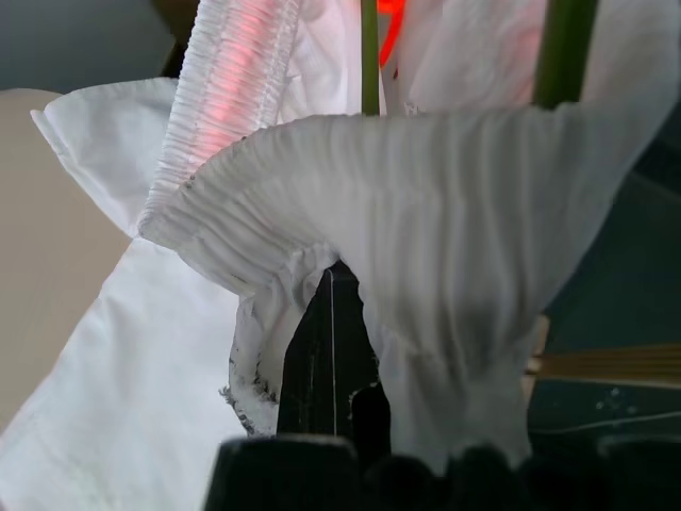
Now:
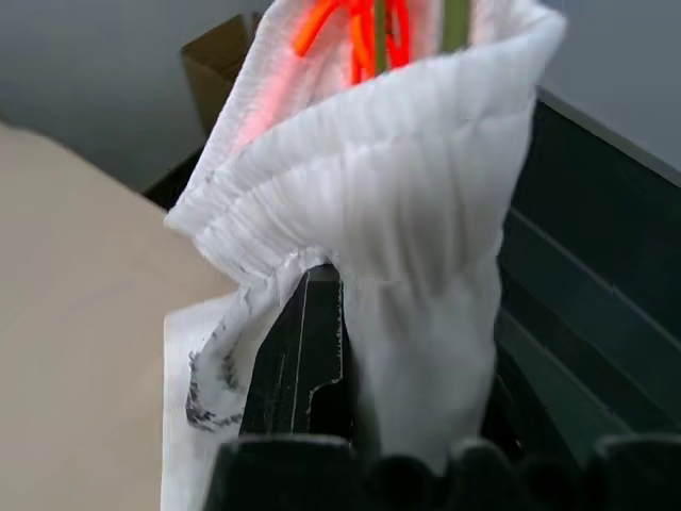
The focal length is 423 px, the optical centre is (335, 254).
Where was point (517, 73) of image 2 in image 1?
moved
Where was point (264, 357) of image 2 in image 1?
on the gripper
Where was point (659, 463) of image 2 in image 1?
on the gripper
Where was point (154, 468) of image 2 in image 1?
hidden
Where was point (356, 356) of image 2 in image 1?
moved
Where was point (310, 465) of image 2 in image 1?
on the gripper
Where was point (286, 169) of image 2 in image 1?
moved
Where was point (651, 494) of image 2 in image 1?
on the gripper
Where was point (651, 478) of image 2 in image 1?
on the gripper
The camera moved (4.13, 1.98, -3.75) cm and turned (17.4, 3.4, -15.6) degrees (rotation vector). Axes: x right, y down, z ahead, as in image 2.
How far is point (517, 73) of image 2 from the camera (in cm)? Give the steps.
In image 1: it moved, so can't triangulate
Estimated depth ≈ 8.8 cm
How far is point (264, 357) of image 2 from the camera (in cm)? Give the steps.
In image 1: it moves with the camera, so can't triangulate
Estimated depth ≈ 6.9 cm
